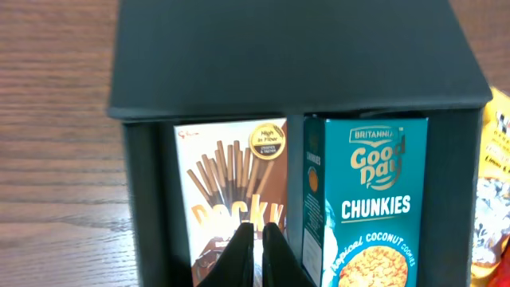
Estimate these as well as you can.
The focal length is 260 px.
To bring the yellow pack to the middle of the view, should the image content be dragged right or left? left
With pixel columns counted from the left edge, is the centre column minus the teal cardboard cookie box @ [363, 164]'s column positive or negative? negative
